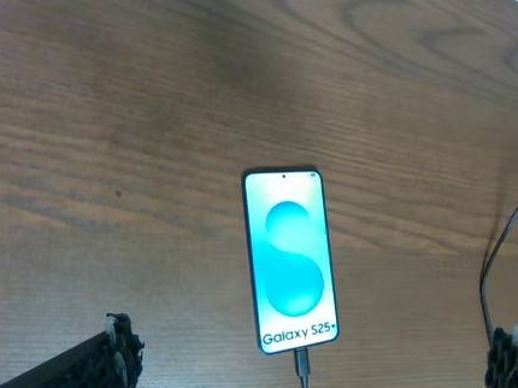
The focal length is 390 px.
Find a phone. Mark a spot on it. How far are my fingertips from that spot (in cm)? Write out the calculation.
Where the fingertips would meet: at (312, 356), depth ≈ 9.5 cm
Phone: at (284, 209), depth ≈ 34.7 cm
Forward = object depth - fingertip depth = 34.7 - 9.5 = 25.2 cm
Right of the fingertips ≈ -2.7 cm
Down from the fingertips ≈ -4.1 cm
Total distance = √(forward² + right² + down²) = √(25.2² + (-2.7)² + (-4.1)²) = 25.7 cm
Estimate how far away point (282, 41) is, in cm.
37.7
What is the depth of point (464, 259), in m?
0.440
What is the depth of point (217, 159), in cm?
33.9
